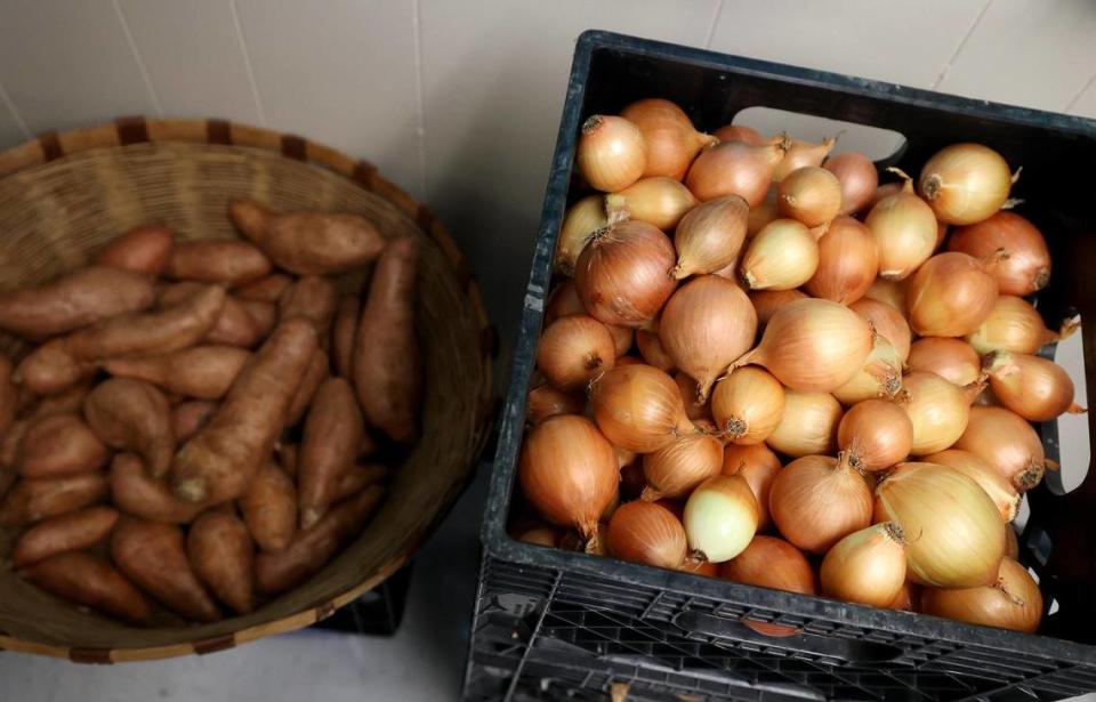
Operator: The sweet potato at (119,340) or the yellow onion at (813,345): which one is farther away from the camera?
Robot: sweet potato
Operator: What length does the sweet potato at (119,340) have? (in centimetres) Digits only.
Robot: 17.0
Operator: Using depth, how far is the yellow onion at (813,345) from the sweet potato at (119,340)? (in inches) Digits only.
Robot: 21.2
